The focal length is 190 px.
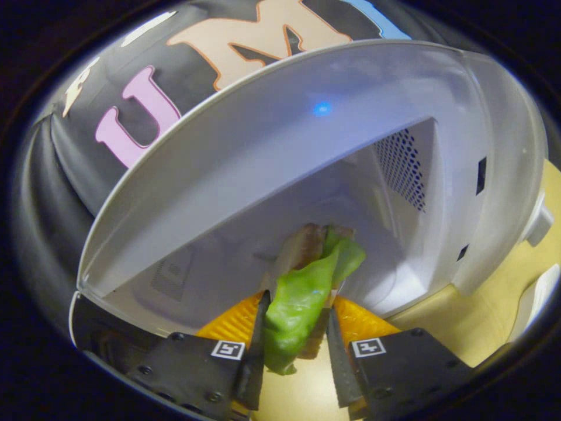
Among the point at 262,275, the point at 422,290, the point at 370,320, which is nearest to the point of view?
the point at 370,320

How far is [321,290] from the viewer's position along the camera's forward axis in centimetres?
9.6

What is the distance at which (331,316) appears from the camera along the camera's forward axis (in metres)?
0.094

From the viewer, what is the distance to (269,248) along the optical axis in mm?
297

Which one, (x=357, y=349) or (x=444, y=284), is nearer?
(x=357, y=349)

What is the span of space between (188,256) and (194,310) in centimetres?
11.1

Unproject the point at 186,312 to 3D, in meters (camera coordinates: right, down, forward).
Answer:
(-0.130, 0.153, 0.192)

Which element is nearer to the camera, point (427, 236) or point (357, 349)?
point (357, 349)

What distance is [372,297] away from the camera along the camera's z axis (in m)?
0.161

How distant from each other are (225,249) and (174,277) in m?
0.133

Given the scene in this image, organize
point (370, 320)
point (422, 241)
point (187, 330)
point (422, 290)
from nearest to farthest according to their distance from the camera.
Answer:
point (370, 320) < point (422, 241) < point (422, 290) < point (187, 330)

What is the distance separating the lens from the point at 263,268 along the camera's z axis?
0.271 meters

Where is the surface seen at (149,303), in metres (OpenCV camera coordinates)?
(-0.155, 0.119, 0.148)

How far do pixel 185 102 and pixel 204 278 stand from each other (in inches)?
15.74

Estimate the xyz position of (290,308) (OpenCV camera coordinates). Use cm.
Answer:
(0.5, 6.3, 9.3)

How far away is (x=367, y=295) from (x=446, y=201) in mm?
149

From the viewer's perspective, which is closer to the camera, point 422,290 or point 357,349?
point 357,349

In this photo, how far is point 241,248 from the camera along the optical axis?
13.04 inches

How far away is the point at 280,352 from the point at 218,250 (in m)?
0.290

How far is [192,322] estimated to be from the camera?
0.601 feet

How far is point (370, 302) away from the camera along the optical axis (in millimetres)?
158

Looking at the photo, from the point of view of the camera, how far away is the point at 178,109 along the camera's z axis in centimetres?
30.5

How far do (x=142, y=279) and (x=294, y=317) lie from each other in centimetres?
19.4
